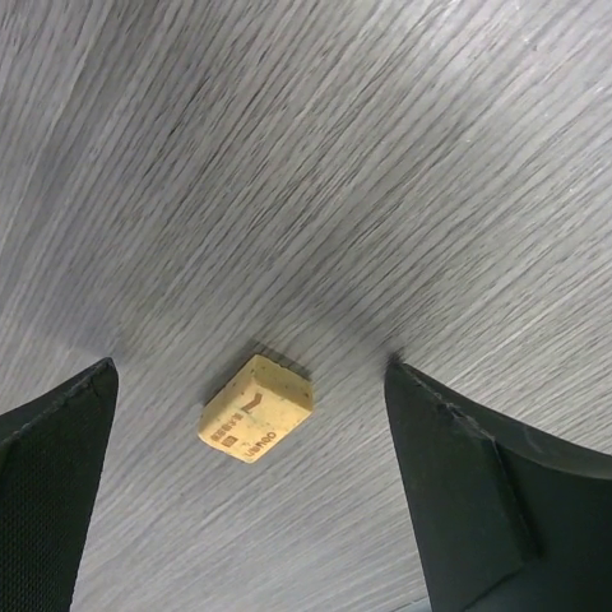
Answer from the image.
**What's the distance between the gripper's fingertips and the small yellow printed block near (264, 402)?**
around 0.010 meters

